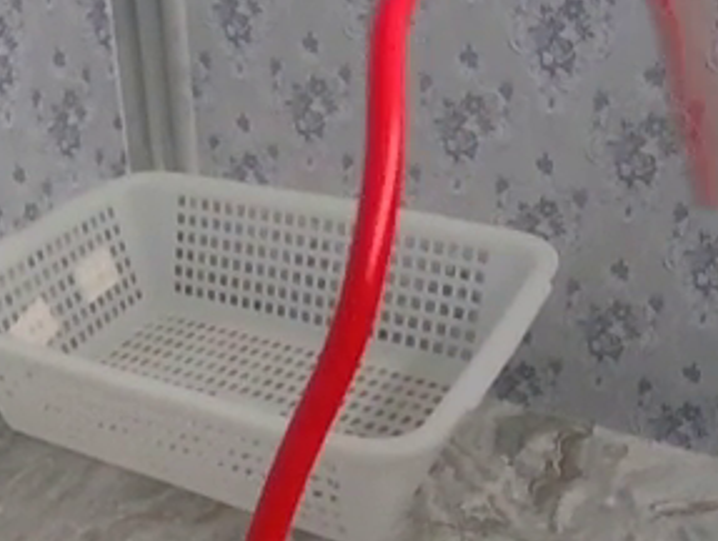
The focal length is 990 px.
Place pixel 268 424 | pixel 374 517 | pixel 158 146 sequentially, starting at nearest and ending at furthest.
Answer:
pixel 268 424 → pixel 374 517 → pixel 158 146

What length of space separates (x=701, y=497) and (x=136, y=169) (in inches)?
18.83

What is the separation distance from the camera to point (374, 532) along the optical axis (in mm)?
535

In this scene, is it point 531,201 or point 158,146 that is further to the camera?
point 158,146

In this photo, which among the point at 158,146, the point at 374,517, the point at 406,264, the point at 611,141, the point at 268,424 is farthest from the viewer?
the point at 158,146

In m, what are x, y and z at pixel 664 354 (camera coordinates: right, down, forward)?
(0.205, 0.059, 0.701)

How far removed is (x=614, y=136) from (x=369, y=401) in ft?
0.751

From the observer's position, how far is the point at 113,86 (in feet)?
2.472

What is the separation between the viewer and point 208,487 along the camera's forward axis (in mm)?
568

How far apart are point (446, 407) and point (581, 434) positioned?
19.1 centimetres

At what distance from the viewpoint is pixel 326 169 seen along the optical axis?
2.485 feet

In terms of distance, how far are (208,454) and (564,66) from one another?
329 millimetres

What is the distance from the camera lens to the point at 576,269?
0.704 meters

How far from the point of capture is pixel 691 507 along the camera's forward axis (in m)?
0.591

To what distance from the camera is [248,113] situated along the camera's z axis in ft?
2.518

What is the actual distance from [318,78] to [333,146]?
50 mm

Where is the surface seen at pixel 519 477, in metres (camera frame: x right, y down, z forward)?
(0.097, 0.127, 0.612)

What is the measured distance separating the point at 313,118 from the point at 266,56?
5.7cm

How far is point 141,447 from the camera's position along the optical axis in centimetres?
56.6

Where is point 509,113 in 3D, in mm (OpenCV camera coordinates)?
(95, -100, 681)

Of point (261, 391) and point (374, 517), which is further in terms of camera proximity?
point (261, 391)

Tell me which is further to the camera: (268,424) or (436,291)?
(436,291)

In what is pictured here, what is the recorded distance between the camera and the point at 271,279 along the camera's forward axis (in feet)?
2.461
